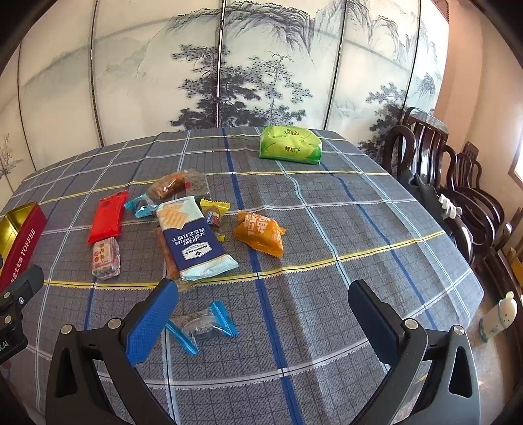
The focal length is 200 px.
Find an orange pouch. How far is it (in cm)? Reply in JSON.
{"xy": [260, 232], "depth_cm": 22.7}
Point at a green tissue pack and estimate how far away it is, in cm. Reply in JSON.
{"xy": [280, 142], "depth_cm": 40.0}
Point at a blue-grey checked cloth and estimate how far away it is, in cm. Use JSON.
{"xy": [300, 362], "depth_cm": 15.1}
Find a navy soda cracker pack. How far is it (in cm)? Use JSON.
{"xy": [200, 257], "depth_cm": 19.3}
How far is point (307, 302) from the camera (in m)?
0.199
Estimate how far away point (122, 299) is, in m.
0.173
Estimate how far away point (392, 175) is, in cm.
99.0
